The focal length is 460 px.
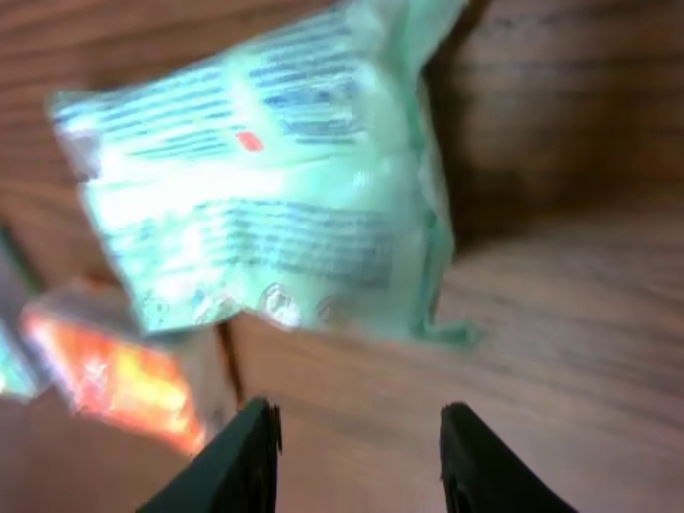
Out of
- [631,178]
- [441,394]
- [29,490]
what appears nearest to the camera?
[631,178]

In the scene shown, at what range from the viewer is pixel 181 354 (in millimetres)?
158

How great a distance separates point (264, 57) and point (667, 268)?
3.82 inches

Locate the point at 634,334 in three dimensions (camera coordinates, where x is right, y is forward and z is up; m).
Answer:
(0.072, 0.109, -0.019)

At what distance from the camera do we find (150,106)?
10.9cm

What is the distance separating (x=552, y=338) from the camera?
119 millimetres

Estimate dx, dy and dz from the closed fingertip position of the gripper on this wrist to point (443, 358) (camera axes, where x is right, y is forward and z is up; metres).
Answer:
(0.025, 0.043, 0.004)

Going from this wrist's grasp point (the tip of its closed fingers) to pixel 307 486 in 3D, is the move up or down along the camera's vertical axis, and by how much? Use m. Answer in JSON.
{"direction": "down", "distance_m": 0.065}

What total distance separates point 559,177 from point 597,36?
1.14 inches

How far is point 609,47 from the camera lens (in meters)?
0.086

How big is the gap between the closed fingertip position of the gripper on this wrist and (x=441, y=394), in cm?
5.7

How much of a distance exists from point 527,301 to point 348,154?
0.209ft

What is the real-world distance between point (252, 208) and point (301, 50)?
0.125 feet

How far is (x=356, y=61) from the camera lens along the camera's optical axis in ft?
0.261

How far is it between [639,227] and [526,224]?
24mm

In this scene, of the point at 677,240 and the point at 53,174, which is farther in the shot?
the point at 53,174

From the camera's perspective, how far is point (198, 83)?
9.6cm

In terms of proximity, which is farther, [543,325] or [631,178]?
[543,325]

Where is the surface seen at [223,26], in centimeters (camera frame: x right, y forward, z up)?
(-3.0, 12.0, 5.9)

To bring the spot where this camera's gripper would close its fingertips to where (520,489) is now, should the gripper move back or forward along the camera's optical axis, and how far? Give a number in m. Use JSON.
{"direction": "back", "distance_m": 0.036}

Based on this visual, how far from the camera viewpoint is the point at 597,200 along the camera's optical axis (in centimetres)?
9.9

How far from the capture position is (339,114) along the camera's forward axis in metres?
0.084

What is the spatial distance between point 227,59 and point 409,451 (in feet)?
0.451

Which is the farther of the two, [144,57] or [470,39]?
[144,57]

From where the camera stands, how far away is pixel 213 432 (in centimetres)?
17.7

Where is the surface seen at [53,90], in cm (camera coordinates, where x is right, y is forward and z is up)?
(-9.5, 15.7, 5.5)

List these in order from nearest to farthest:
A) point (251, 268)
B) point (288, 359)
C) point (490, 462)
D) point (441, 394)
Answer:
point (490, 462)
point (251, 268)
point (441, 394)
point (288, 359)
